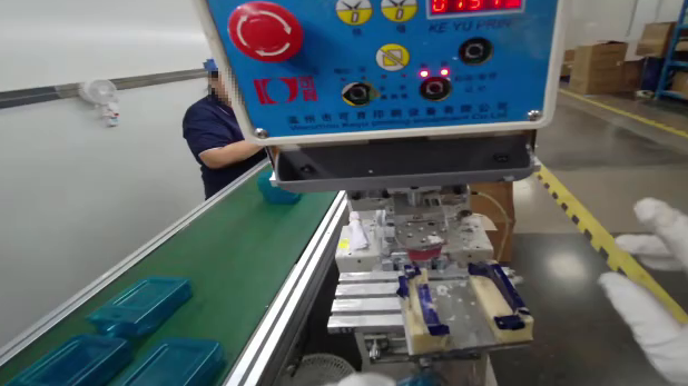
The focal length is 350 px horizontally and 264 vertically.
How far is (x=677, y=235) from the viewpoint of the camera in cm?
16.3

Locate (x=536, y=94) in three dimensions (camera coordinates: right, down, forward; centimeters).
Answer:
(12.4, -8.5, 20.2)

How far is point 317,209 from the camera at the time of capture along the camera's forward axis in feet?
3.348

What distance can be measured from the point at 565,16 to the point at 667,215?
0.520ft

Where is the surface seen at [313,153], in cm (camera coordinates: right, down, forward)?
(-2.6, -4.8, 30.9)

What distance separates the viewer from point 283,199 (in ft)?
3.484

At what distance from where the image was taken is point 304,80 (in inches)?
8.55

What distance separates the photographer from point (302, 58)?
0.208m

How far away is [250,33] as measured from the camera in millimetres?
180

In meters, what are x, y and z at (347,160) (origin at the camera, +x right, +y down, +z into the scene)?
(0.004, -0.040, 0.310)

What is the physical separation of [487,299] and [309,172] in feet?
1.129

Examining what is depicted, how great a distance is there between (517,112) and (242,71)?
0.181 metres

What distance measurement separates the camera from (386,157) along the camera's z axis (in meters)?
0.302

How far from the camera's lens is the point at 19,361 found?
61.9cm

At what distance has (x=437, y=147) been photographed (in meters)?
0.288
